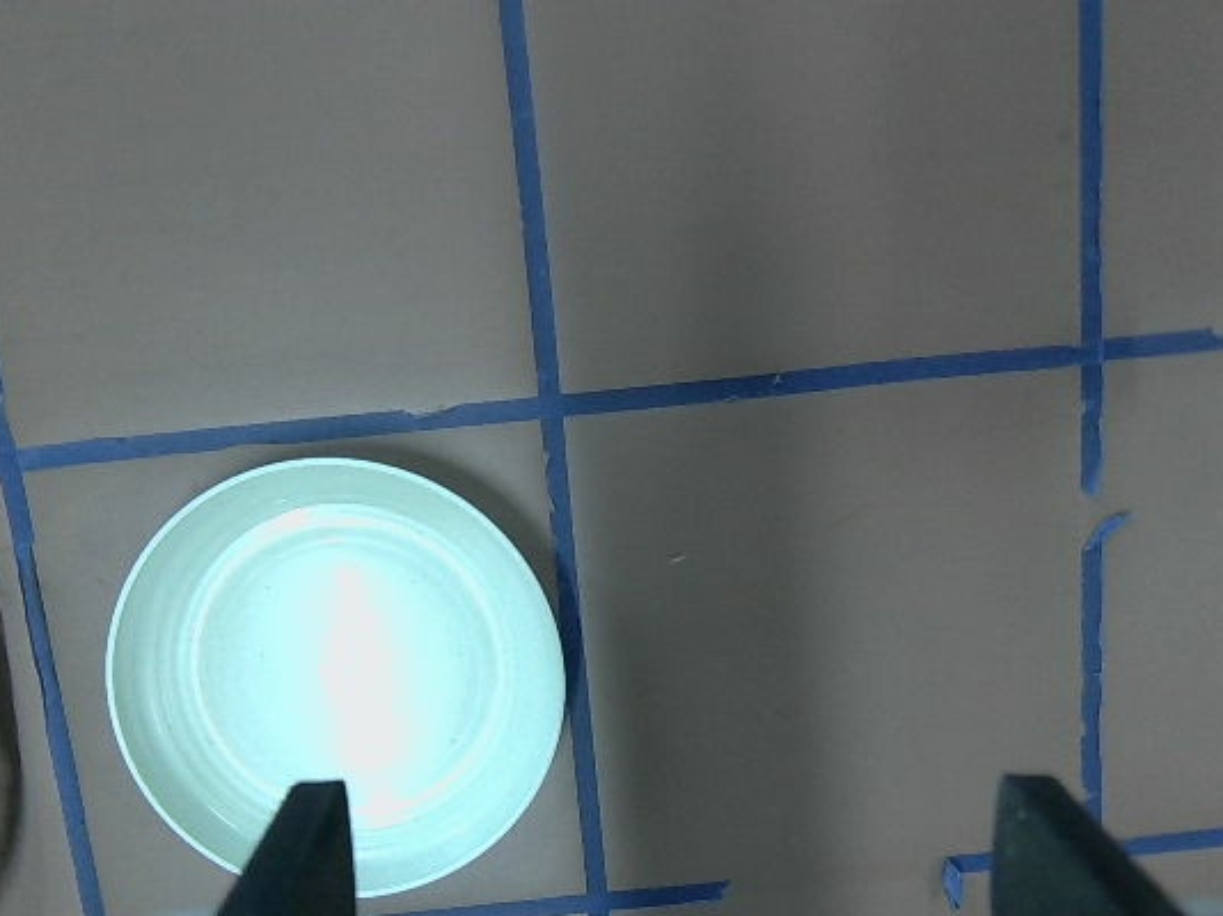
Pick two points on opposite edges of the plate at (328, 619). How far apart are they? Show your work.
True size ≈ 19.8 cm
Opposite edges: (110, 629), (562, 716)
Size in the image = √((562 - 110)² + (716 - 629)²) = 460 px
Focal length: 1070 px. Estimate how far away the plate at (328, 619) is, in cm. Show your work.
Distance from the camera = focal length · true size / size in the image = 1070 · 19.8 / 460 = 46.1 cm
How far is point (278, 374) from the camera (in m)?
0.460
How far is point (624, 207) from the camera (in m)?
0.451
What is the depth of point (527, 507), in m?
0.474
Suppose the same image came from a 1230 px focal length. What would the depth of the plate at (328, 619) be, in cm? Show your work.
Distance from the camera = focal length · true size / size in the image = 1230 · 19.8 / 460 = 52.9 cm
